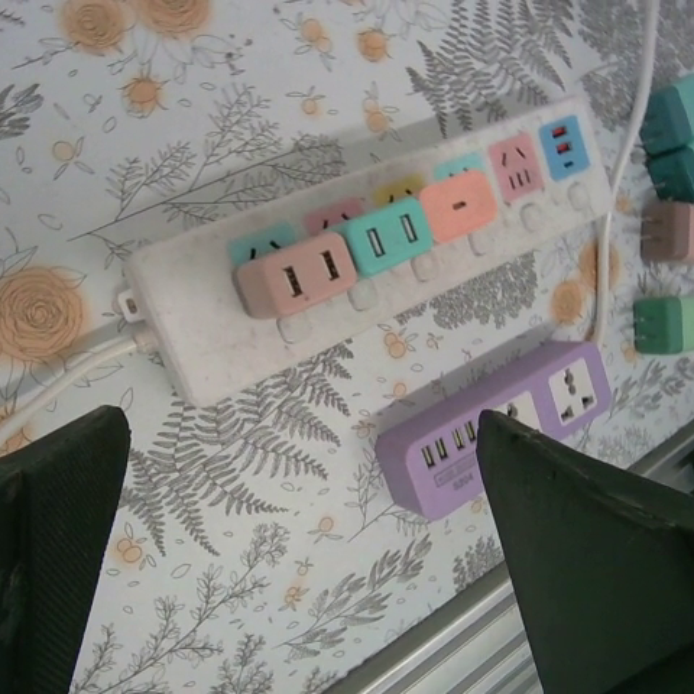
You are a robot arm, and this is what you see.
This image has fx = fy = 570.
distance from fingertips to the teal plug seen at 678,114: 405 millimeters
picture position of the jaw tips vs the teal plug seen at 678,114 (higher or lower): lower
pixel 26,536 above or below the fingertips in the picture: below
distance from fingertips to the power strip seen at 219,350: 121 millimeters
